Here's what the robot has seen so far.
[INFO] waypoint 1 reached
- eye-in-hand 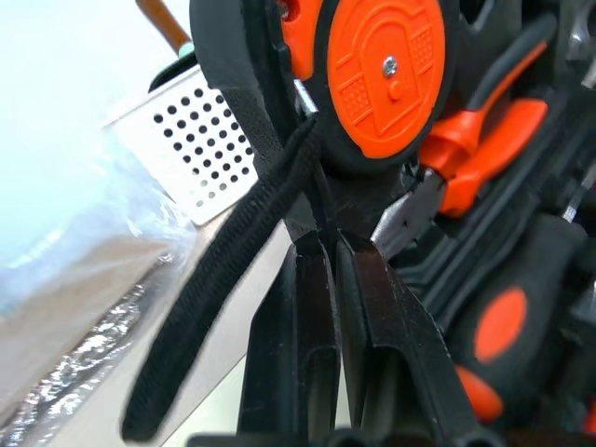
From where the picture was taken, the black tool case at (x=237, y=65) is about 2.9 inches away.
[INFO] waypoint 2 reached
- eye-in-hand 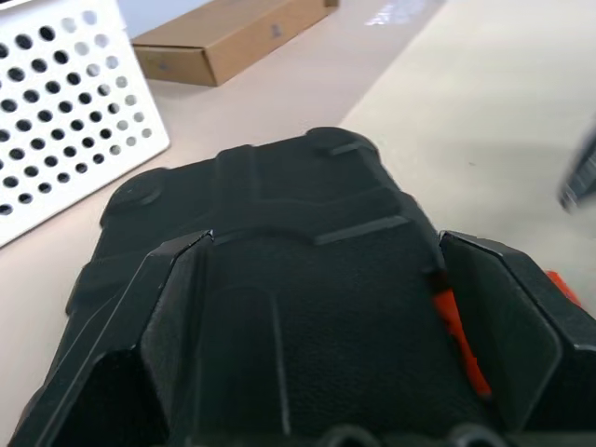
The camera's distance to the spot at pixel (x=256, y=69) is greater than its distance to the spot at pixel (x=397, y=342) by 12.6 inches.
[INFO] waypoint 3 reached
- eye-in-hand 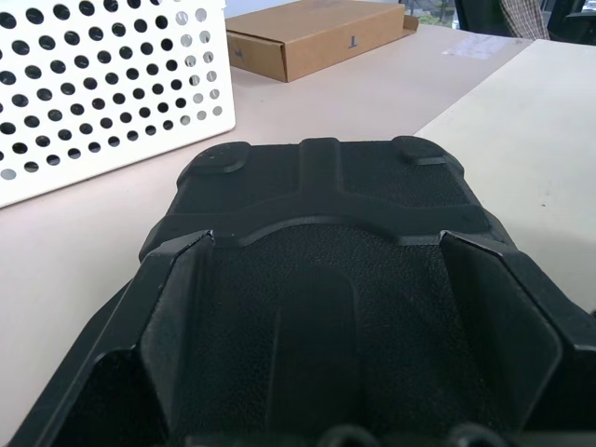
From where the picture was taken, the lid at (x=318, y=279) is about 3.9 inches away.
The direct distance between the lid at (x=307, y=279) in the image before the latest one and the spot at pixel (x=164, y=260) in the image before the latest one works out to 1.8 inches.
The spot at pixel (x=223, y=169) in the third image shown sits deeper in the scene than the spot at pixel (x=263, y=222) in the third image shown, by 1.6 inches.
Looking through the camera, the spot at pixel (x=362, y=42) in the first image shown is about 3.2 inches away.
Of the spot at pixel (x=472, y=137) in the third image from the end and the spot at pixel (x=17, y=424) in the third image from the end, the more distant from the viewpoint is the spot at pixel (x=17, y=424) in the third image from the end.
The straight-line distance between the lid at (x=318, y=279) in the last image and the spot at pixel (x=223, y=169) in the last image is 3.1 inches.
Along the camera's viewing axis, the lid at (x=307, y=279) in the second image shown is 4.3 inches out.
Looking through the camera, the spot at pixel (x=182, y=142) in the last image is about 11.7 inches away.
